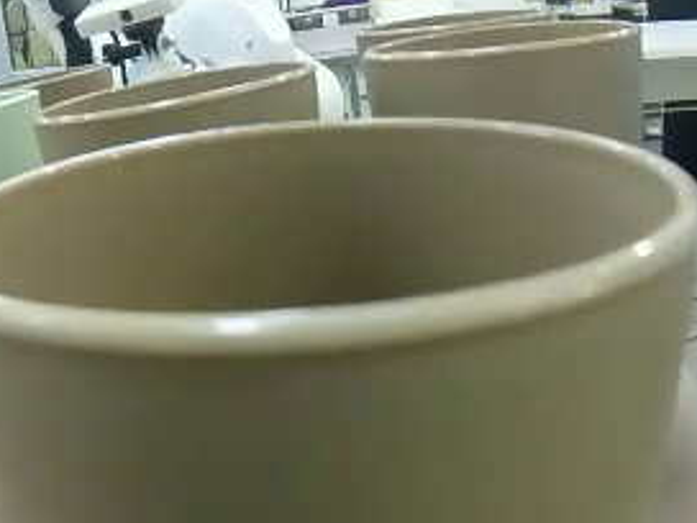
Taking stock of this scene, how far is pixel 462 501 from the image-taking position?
0.206 ft

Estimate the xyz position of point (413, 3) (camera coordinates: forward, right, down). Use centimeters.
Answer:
(230.2, 17.4, -66.3)

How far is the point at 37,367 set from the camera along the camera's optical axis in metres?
0.060

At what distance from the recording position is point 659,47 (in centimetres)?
163.8

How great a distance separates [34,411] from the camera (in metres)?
0.062

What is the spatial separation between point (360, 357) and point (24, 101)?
33.2 centimetres

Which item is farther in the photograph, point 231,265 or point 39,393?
point 231,265

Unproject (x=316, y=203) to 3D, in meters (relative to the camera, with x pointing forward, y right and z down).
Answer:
(0.125, -0.004, -0.008)

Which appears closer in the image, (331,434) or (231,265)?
(331,434)

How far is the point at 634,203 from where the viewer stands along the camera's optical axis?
0.095 meters

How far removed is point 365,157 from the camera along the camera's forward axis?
4.91 inches

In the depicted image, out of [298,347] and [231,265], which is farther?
[231,265]

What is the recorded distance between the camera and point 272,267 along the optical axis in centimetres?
12.5

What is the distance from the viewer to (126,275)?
113 mm

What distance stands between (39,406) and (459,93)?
20.7 centimetres

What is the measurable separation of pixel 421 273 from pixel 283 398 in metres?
0.067

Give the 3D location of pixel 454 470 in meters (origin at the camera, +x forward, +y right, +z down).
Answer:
(0.061, 0.007, 0.014)

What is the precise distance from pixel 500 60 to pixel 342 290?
140mm

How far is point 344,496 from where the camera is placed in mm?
61

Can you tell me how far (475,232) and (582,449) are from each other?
0.055m

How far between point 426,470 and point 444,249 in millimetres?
63
